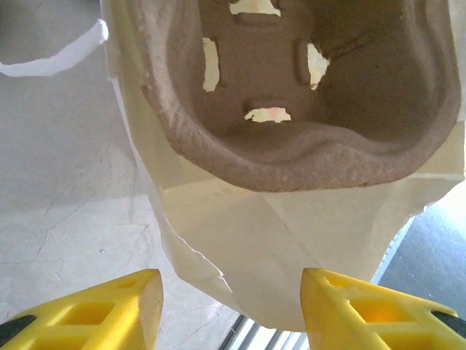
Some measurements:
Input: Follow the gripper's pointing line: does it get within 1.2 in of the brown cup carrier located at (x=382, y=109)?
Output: no
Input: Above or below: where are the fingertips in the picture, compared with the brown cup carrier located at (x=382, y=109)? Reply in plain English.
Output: In the picture, the fingertips are below the brown cup carrier located at (x=382, y=109).
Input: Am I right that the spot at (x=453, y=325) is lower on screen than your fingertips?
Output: Yes.
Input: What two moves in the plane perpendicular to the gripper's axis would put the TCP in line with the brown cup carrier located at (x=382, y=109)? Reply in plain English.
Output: Aligning the claw with the brown cup carrier located at (x=382, y=109) in the end effector's frame takes 2.0 in right and 2.0 in up.
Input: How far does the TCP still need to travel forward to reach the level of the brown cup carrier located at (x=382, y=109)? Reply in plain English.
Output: The fingertips would come level with the brown cup carrier located at (x=382, y=109) after a forward move of 1.1 in.
